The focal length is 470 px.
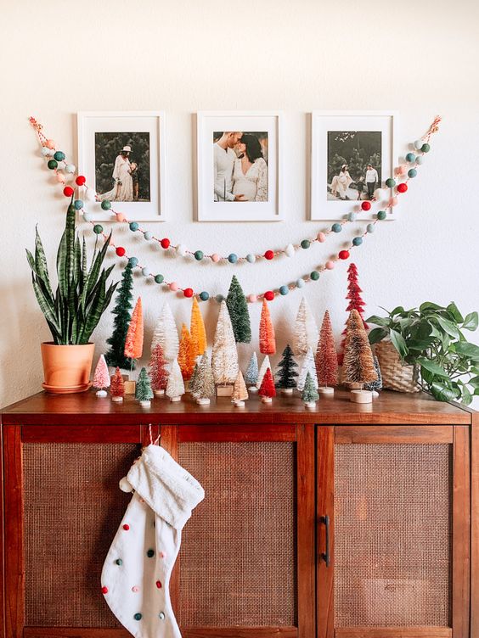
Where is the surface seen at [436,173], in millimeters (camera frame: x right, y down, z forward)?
(751, -557, 1797)

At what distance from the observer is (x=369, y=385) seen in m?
1.56

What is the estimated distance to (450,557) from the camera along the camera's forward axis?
1375 mm

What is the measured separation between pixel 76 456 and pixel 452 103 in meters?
1.83

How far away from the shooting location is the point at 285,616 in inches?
54.5

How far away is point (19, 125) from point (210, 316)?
103 cm

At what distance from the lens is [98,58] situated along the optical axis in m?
1.79

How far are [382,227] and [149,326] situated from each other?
3.20ft

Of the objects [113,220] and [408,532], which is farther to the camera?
[113,220]

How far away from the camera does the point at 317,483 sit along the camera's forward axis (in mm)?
1368

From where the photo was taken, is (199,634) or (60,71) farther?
(60,71)

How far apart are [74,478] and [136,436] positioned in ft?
0.74

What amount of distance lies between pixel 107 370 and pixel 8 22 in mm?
1389

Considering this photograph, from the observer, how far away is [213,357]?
1646mm

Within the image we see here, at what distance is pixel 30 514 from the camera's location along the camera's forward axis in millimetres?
1388

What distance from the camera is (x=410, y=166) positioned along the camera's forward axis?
179 centimetres

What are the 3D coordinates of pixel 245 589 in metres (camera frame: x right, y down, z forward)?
(0.02, 0.80, 1.38)

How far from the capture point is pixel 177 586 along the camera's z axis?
1374 millimetres

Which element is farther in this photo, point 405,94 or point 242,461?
point 405,94

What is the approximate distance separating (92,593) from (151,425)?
535 millimetres

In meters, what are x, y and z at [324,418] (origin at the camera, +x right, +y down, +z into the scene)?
(0.24, 0.29, 1.36)
